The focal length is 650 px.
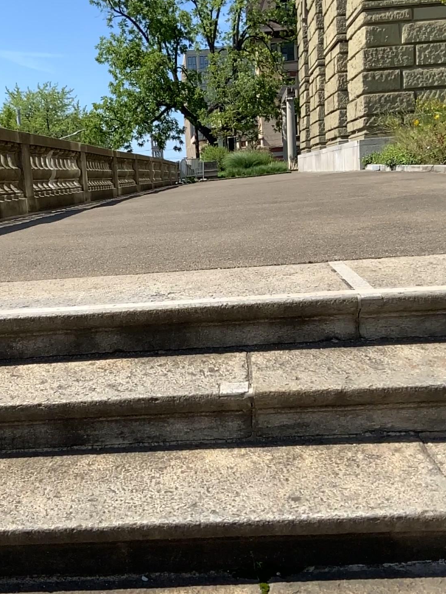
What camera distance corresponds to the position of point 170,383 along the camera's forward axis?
1.66m

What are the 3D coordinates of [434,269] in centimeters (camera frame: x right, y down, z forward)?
(70, -9, 218)

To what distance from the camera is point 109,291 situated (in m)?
2.03

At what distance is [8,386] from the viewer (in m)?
1.69

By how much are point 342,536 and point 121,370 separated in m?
0.70

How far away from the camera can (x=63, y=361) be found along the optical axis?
6.05ft

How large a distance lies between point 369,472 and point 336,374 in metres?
0.28

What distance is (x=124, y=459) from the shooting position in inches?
62.1

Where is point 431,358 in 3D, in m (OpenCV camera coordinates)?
(0.54, 0.16, 1.72)

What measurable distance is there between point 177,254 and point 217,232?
539 mm

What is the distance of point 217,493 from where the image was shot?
4.56 ft

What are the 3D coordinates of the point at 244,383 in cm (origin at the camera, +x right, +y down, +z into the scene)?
(5, 21, 164)

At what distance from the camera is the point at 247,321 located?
1.90m

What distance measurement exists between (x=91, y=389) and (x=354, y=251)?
127 cm

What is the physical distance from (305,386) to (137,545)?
528mm

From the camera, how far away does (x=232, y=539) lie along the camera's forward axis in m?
1.37

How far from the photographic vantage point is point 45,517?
1.35m
